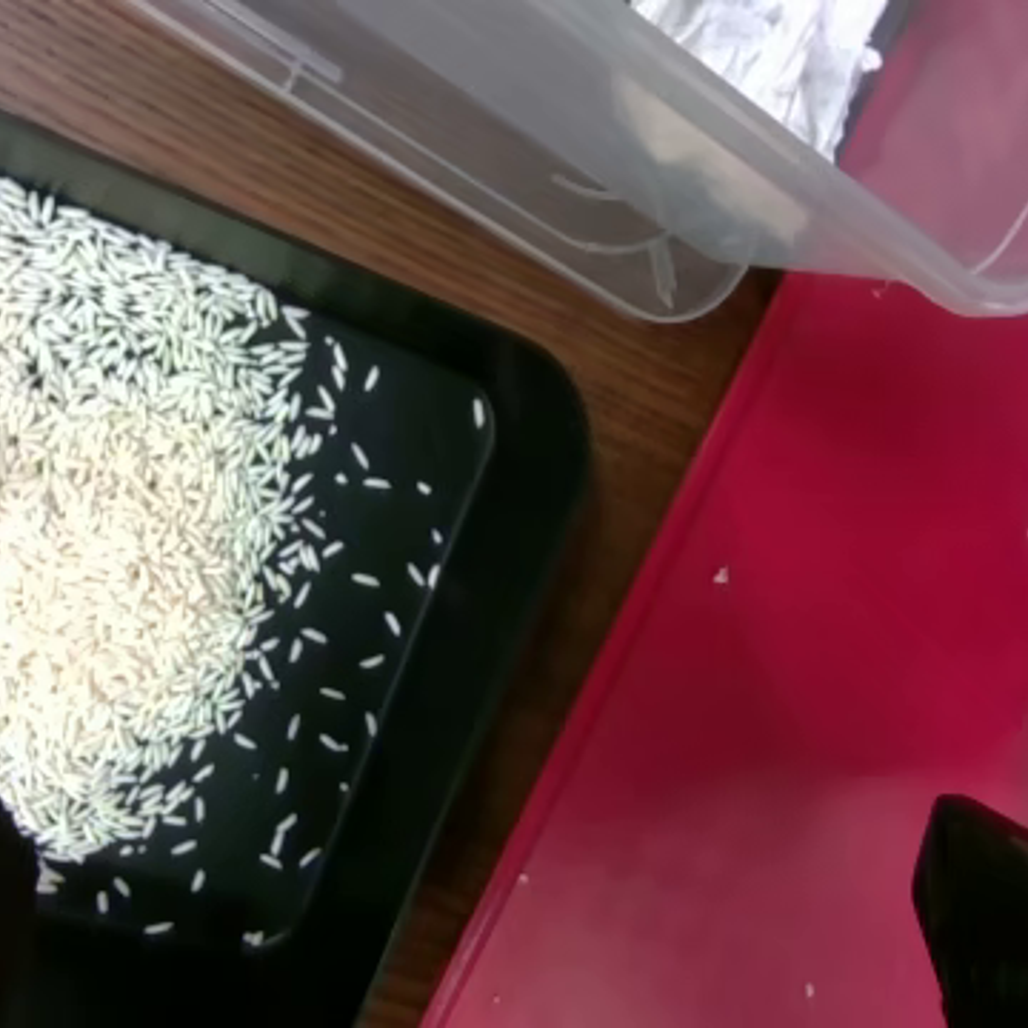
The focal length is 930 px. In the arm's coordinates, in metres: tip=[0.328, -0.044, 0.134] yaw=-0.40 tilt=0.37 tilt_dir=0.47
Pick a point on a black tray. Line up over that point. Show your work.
Black tray: at (109, 980)
Spot straight below the gripper: (331, 553)
Offset right in the picture ≈ -0.060 m
Offset up in the picture ≈ -0.112 m
Picture right, in the arm's axes = (cos(yaw), sin(yaw)) = (cos(-0.40), sin(-0.40)) = (0.921, -0.389)
Picture up, in the arm's axes = (-sin(yaw), cos(yaw)) = (0.389, 0.921)
Move = offset right × picture right + offset up × picture up = -0.060 × (0.921, -0.389) + (-0.112) × (0.389, 0.921) = (-0.099, -0.080) m
Goal = tip + move = (0.328, -0.044) + (-0.099, -0.080) = (0.229, -0.124) m
Distance to move = √((-0.099)² + (-0.080)²) = 0.127 m
Lined up before the move (within 0.02 m)? 0.127 ≥ 0.02, so no
